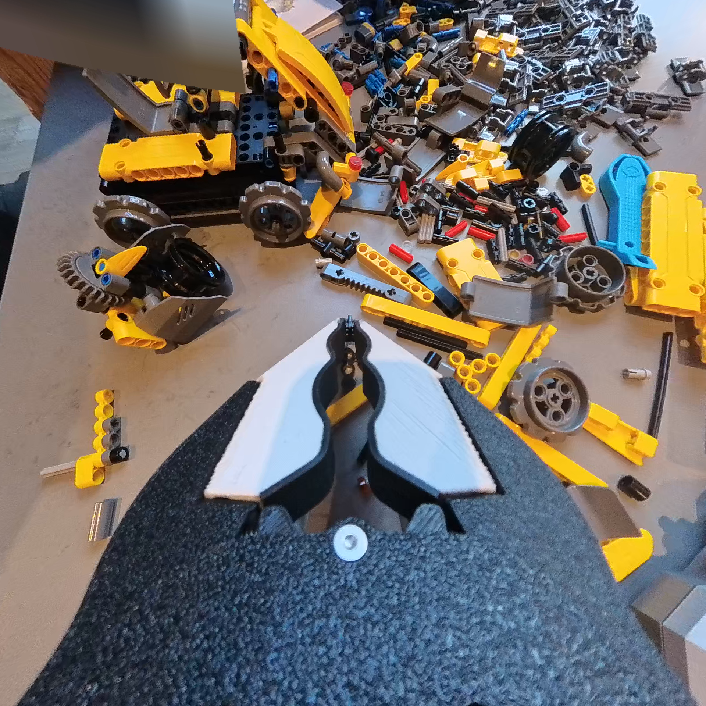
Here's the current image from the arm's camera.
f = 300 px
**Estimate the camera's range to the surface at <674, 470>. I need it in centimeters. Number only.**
13.9

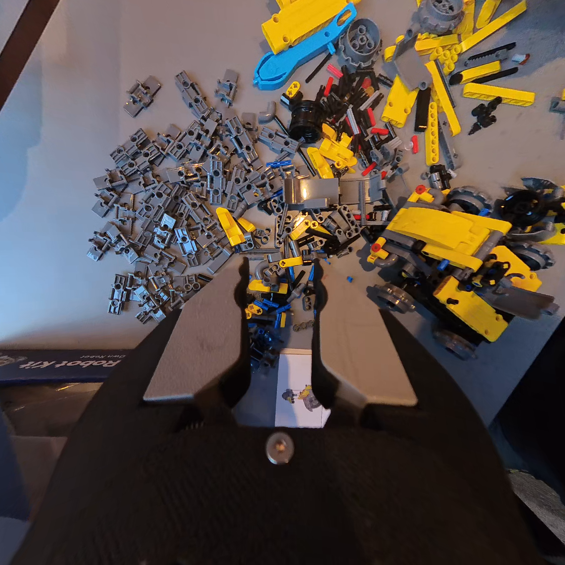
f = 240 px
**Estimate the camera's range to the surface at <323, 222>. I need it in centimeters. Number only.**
23.1

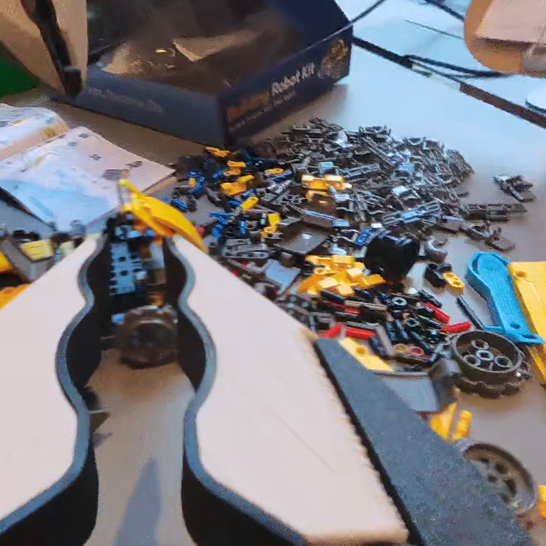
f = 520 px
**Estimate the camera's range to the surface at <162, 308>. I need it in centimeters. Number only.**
28.5

